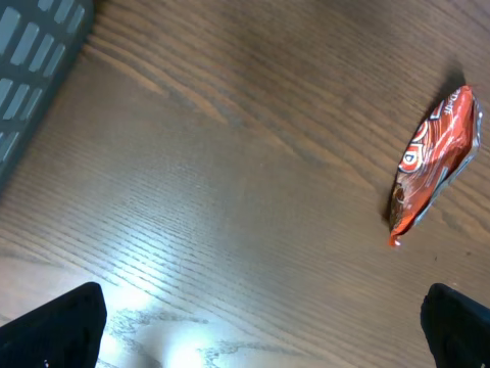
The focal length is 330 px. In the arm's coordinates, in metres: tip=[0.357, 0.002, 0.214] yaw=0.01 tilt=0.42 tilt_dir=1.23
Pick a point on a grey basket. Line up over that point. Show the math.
Grey basket: at (7, 41)
Where the gripper would land: (226, 204)
Error right in the picture ≈ -0.125 m
Error up in the picture ≈ 0.106 m
Picture right, in the arm's axes = (cos(yaw), sin(yaw)) = (cos(0.01), sin(0.01)) = (1.000, 0.010)
Picture up, in the arm's axes = (-sin(yaw), cos(yaw)) = (-0.010, 1.000)
Move = error right × picture right + error up × picture up = -0.125 × (1.000, 0.010) + 0.106 × (-0.010, 1.000) = (-0.126, 0.105) m
Goal = tip + move = (0.357, 0.002) + (-0.126, 0.105) = (0.231, 0.107) m
Length of the move = √((-0.126)² + 0.105²) = 0.164 m
Lined up before moving (within 0.02 m)? 0.164 ≥ 0.02, so no
